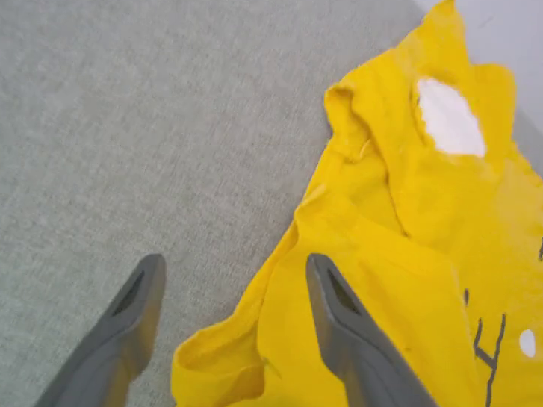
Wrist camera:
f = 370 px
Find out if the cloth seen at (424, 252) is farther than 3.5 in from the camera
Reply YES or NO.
YES

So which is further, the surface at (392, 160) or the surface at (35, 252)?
The surface at (392, 160)

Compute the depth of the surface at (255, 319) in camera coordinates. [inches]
6 in

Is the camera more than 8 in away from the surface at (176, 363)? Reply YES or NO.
NO

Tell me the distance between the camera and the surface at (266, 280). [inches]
6 in

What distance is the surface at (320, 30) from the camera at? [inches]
9 in

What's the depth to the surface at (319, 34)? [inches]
9 in

